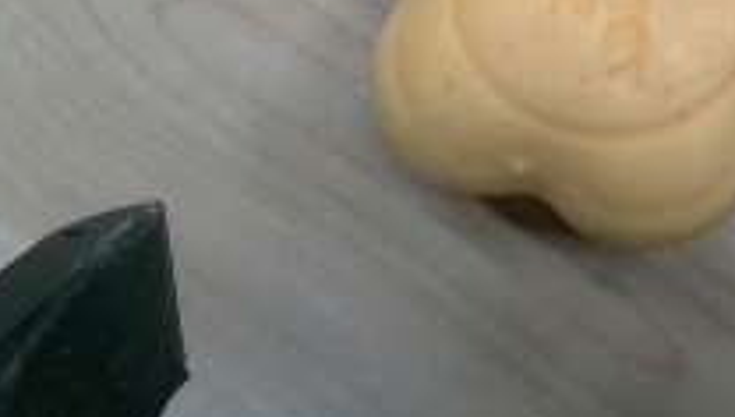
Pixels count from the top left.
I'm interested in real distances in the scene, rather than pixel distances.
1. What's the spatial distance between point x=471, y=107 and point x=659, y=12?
0.024 meters.
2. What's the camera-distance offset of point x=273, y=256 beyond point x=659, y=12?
0.050 meters.
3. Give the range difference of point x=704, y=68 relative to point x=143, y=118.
-0.053 meters.
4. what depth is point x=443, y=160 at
0.096 meters.
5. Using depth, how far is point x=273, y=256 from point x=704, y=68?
0.077 meters.
